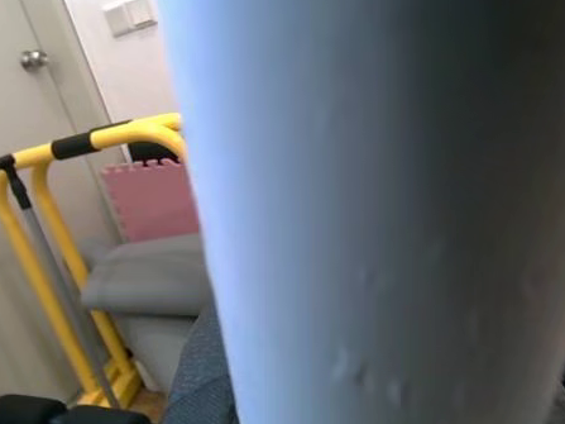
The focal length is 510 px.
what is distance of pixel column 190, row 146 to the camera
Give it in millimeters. 76 mm.
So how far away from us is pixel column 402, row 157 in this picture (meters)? 0.063 m.
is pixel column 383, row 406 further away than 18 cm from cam No.
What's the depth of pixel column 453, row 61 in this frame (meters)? 0.060 m.
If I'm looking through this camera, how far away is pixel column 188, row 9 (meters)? 0.065 m.
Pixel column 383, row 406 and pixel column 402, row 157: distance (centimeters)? 3.7 cm.
